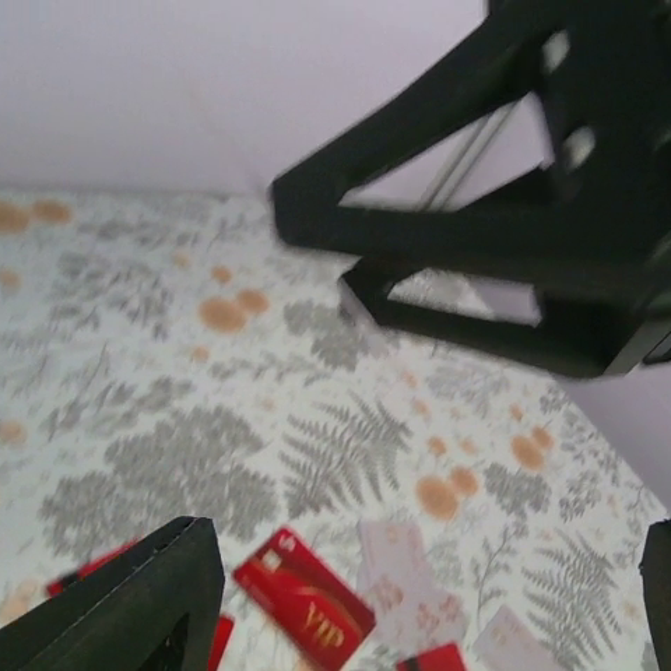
The in-plane displacement between the gripper axis and the red card seen at 295,587 amounts to 86 mm to the left and 237 mm down.
The along-axis distance from the fingertips to the red card seen at 295,587 works out to 207 mm.
